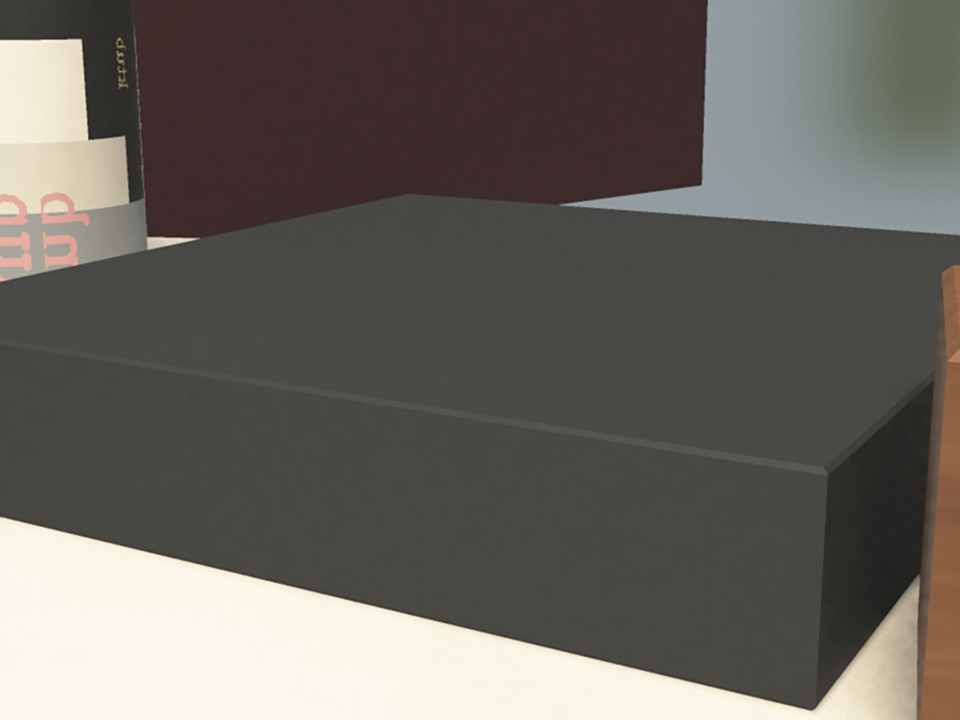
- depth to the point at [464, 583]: 9.2 in
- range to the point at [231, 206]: 179.9 in
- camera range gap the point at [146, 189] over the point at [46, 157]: 154.7 in
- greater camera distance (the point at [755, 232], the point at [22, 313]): the point at [755, 232]
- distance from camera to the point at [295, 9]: 181.1 in
